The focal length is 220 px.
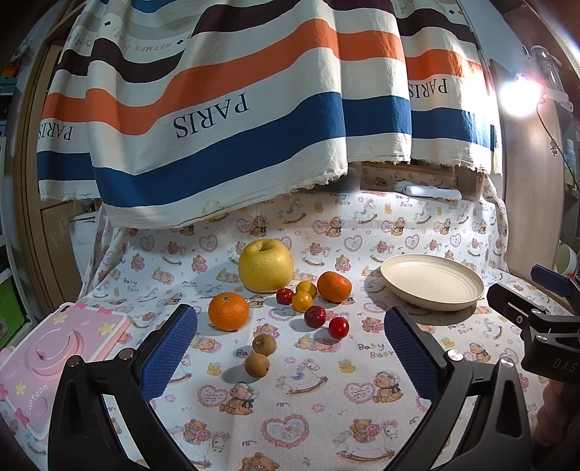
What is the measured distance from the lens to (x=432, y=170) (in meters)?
0.503

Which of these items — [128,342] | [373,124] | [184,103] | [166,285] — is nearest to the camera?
[128,342]

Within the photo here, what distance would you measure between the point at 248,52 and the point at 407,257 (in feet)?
1.557

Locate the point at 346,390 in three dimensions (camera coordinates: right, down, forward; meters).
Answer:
(0.051, 0.132, 0.162)

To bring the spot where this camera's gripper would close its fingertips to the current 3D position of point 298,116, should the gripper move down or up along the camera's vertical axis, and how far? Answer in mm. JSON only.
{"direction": "up", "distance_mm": 201}

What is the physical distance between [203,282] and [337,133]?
1.048 ft

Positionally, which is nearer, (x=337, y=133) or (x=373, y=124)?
(x=337, y=133)

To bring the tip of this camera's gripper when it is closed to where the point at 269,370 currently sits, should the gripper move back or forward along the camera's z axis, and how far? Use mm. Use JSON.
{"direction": "forward", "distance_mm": 60}

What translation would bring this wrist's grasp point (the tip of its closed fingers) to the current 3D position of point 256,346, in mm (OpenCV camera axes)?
(-32, 70, 74)

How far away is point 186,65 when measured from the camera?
0.757 feet

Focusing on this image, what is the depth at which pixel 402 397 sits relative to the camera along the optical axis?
142 millimetres

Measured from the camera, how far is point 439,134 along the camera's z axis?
325mm

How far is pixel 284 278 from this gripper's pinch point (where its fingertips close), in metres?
0.188

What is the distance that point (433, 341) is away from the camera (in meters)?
0.069

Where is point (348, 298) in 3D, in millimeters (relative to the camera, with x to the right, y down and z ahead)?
(90, 85, 316)

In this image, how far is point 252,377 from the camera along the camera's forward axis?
0.181 meters

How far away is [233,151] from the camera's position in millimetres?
297

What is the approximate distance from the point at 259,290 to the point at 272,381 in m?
0.159

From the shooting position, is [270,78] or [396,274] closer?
[270,78]

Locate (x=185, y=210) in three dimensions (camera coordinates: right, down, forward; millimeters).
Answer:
(-153, -46, 302)

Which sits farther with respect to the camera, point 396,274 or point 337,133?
point 396,274

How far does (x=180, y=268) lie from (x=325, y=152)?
31.7 centimetres

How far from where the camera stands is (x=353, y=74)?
11.05 inches

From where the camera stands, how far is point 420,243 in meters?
0.406

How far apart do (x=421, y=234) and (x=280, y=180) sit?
310mm

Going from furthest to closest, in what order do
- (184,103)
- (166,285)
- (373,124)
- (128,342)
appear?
(166,285), (373,124), (184,103), (128,342)

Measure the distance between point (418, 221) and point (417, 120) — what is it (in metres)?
0.225
